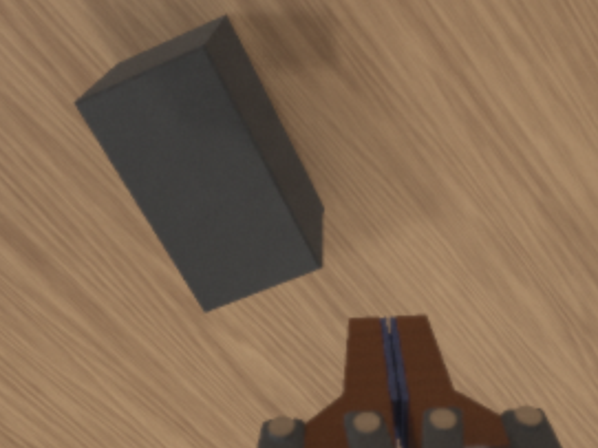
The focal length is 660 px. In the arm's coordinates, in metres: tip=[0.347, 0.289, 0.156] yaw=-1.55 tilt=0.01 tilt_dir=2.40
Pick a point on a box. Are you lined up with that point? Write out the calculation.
Box: pixel (208, 164)
Where the gripper would land: (372, 217)
Gap right in the picture ≈ -0.041 m
Gap up in the picture ≈ 0.036 m
Picture right, in the arm's axes = (cos(yaw), sin(yaw)) = (cos(-1.55), sin(-1.55)) = (0.021, -1.000)
Picture up, in the arm's axes = (-sin(yaw), cos(yaw)) = (1.000, 0.021)
Move = gap right × picture right + gap up × picture up = -0.041 × (0.021, -1.000) + 0.036 × (1.000, 0.021) = (0.035, 0.042) m
Target = tip + move = (0.347, 0.289) + (0.035, 0.042) = (0.382, 0.331) m
Distance to move = √(0.035² + 0.042²) = 0.055 m
Lined up (within 0.02 m)? 0.055 ≥ 0.02, so no
